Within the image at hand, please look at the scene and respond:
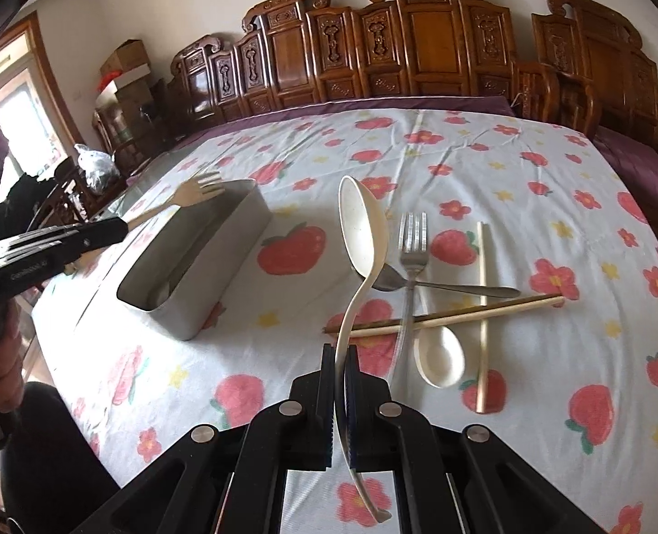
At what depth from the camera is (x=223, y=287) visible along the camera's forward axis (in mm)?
288

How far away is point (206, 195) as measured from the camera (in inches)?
9.72

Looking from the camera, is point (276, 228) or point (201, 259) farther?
point (276, 228)

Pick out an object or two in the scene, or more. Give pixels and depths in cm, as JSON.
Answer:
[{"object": "strawberry tablecloth", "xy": [546, 182], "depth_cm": 29.0}]

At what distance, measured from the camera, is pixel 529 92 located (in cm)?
58.2

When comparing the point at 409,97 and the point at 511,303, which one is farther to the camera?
the point at 409,97

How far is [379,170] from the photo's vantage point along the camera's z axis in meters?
0.383

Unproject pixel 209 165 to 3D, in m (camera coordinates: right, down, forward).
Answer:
(-0.286, -0.247, 0.604)

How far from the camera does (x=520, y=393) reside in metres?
0.148

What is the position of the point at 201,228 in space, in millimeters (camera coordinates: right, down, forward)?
(-190, -59, 386)

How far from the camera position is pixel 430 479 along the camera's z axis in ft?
0.152

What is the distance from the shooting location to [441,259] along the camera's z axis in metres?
0.247

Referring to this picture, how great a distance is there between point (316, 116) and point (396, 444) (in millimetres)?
735

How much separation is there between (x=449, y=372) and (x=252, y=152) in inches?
22.63

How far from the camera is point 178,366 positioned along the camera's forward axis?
0.236 metres

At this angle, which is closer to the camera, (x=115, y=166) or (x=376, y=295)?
(x=376, y=295)

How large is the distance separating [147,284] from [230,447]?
317 mm
